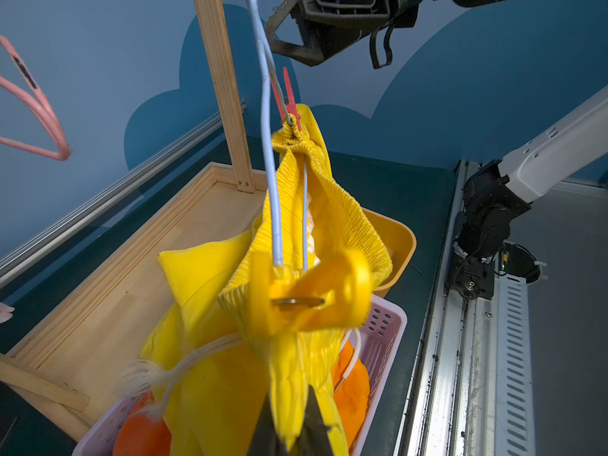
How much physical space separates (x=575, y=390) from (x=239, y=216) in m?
0.61

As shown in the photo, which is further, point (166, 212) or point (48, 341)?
point (166, 212)

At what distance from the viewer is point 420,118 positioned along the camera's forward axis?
68.9cm

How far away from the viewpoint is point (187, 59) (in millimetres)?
700

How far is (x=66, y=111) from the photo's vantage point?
0.48 m

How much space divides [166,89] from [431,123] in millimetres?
683

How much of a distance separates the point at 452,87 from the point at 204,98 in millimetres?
659

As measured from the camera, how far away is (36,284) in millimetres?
464

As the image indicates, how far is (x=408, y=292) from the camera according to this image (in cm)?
45.3

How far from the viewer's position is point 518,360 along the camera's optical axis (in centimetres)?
37.6

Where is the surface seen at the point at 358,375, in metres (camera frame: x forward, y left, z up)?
(0.293, -0.063, -0.162)

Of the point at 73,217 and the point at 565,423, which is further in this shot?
the point at 73,217

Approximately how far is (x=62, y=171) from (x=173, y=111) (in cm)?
30.7

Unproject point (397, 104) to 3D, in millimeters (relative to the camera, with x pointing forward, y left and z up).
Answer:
(692, -234, 289)

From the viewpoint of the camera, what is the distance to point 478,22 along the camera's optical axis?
55.1cm

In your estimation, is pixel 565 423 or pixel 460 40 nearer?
pixel 565 423

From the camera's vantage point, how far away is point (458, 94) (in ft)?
2.07
